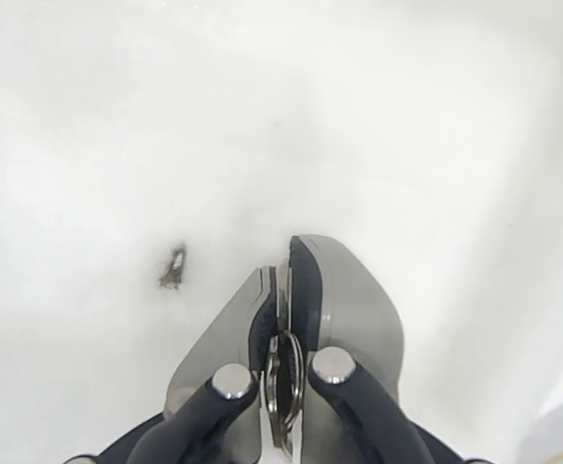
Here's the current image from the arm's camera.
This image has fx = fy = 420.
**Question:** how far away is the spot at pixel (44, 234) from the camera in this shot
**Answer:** Relative to the camera, the spot at pixel (44, 234) sits at a depth of 175 millimeters.

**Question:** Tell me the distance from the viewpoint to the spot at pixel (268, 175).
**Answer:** From where the picture was taken, the spot at pixel (268, 175) is about 170 millimeters away.

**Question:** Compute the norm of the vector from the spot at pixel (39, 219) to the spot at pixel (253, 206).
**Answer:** The spot at pixel (39, 219) and the spot at pixel (253, 206) sit about 86 millimeters from each other.

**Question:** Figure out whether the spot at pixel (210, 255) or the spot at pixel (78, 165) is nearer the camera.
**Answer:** Out of the spot at pixel (78, 165) and the spot at pixel (210, 255), closest to the camera is the spot at pixel (78, 165).

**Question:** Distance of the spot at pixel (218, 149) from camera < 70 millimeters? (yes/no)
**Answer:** no

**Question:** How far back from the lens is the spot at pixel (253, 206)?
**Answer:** The camera's distance to the spot at pixel (253, 206) comes out to 178 millimeters.

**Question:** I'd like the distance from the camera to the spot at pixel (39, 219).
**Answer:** Seen from the camera, the spot at pixel (39, 219) lies at a depth of 170 millimeters.

